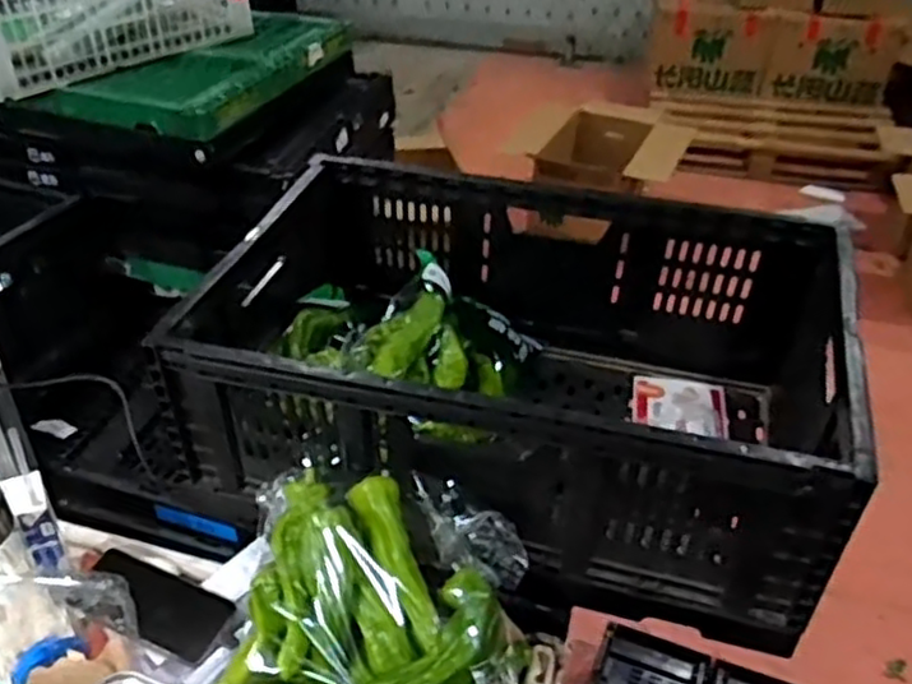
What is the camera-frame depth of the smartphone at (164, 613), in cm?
76.4
